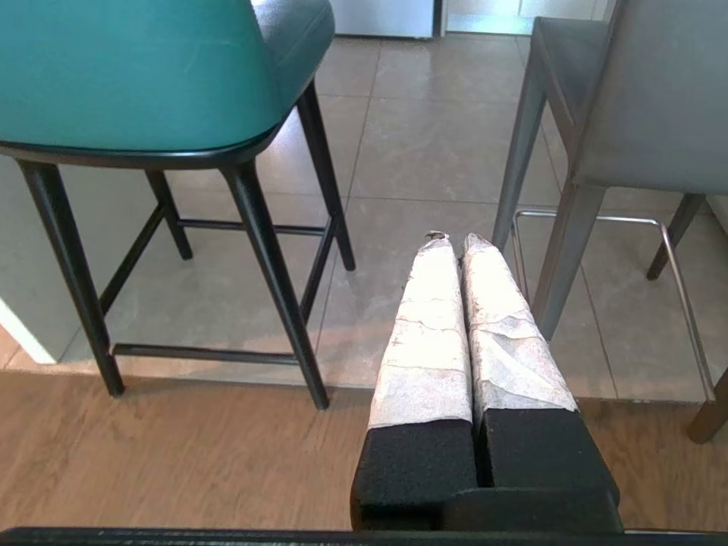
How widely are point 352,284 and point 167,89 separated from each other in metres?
0.727

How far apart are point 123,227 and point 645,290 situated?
49.60 inches

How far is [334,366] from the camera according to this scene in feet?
3.335

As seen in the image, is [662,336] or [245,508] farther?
[662,336]

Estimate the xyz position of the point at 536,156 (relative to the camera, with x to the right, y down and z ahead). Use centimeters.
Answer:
(55.3, -37.3, 153.5)

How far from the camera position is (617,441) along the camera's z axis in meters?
0.865

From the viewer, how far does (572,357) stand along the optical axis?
0.995 metres

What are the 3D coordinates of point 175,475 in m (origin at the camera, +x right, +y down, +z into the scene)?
(-0.321, 0.348, 0.877)

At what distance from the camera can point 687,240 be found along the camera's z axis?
3.973 ft

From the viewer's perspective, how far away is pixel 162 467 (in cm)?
88.7

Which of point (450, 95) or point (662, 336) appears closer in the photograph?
point (662, 336)

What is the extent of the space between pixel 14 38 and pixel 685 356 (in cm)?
117.8

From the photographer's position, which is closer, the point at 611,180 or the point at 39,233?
the point at 611,180

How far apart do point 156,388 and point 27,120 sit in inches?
23.58

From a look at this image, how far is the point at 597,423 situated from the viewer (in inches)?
35.10

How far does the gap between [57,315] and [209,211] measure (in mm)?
473

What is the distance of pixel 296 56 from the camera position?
624mm

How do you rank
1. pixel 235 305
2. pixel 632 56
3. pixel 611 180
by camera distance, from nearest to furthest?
1. pixel 632 56
2. pixel 611 180
3. pixel 235 305

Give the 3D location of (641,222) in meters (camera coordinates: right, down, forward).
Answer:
(0.724, -0.132, 1.217)

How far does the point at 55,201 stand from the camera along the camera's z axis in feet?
2.317

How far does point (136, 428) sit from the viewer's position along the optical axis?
94.2 centimetres

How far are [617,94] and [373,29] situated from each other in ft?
6.327

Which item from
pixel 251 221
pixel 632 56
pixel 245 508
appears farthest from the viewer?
pixel 245 508
